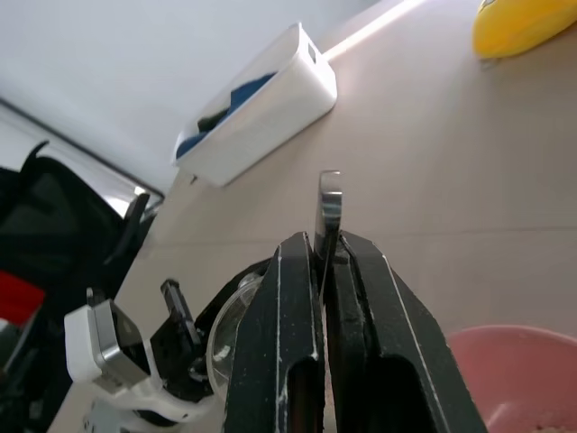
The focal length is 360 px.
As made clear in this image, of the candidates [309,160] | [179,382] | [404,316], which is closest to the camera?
[404,316]

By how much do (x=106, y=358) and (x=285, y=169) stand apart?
1.102 ft

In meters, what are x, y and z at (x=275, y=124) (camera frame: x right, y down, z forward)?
(-0.013, -0.120, 0.473)

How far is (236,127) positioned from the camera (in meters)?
0.469

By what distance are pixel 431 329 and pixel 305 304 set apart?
2.2cm

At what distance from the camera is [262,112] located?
45.5 cm

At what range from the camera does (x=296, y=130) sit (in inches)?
19.25

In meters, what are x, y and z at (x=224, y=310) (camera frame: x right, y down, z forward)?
(-0.035, 0.056, 0.206)

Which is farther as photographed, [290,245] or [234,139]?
[234,139]

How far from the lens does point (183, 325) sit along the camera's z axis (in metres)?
0.221

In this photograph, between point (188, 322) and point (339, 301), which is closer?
point (339, 301)

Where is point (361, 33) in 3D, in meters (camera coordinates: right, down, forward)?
(0.113, -0.269, 0.528)

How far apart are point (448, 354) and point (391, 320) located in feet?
0.034

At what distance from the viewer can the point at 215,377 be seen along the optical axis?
20.0cm

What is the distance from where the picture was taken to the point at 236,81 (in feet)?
1.799

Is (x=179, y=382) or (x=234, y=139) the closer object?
(x=179, y=382)

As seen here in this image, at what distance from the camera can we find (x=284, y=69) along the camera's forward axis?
0.415 meters

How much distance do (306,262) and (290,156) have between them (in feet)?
1.381

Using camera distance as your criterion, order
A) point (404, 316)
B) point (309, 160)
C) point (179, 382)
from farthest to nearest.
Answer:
point (309, 160) > point (179, 382) > point (404, 316)

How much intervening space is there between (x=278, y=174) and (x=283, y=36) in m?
0.193

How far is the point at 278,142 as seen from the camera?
19.73 inches

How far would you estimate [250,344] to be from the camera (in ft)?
0.196

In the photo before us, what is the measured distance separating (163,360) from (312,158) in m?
0.300
